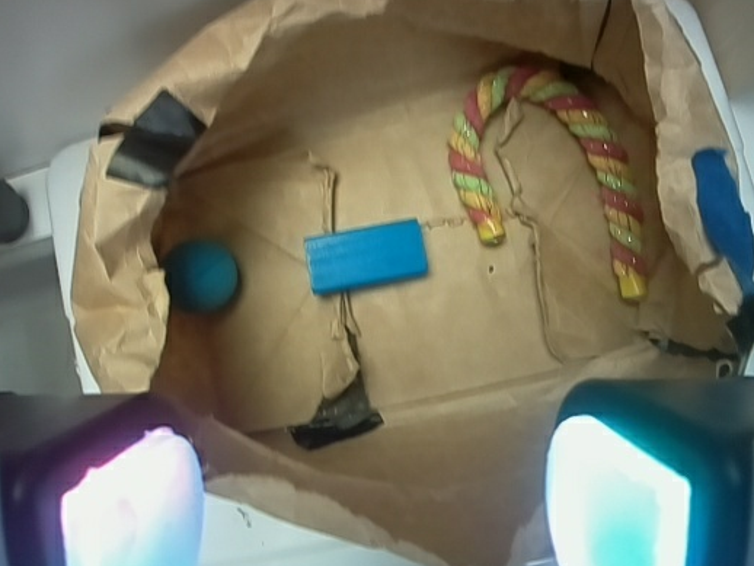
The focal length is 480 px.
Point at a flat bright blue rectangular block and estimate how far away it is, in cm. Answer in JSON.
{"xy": [366, 258], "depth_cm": 25.5}
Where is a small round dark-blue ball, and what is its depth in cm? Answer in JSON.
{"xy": [203, 275], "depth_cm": 25.4}
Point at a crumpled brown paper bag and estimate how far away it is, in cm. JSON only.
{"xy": [396, 2], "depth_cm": 20.9}
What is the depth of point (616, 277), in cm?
26.3
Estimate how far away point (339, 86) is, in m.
0.272
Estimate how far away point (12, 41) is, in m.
0.202
